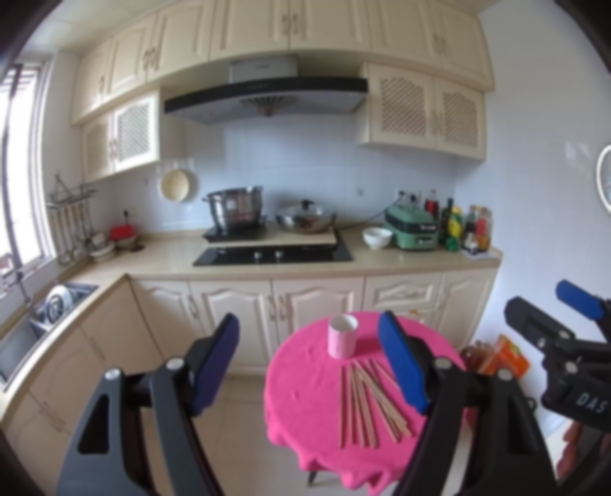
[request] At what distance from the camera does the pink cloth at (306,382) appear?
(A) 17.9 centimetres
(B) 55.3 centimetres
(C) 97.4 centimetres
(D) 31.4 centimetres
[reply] B
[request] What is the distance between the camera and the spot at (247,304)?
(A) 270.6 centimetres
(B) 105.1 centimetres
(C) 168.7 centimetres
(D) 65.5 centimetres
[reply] B
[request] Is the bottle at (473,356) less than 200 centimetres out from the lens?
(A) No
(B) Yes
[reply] B
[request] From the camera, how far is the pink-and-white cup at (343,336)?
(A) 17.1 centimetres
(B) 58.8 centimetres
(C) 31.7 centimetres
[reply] B
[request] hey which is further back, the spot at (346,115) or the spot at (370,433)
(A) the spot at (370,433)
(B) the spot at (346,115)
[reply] B
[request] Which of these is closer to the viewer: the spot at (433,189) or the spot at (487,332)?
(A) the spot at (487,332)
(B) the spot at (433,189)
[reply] A
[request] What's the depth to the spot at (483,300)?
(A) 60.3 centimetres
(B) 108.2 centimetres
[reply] B
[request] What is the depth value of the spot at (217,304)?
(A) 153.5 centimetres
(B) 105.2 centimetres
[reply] B
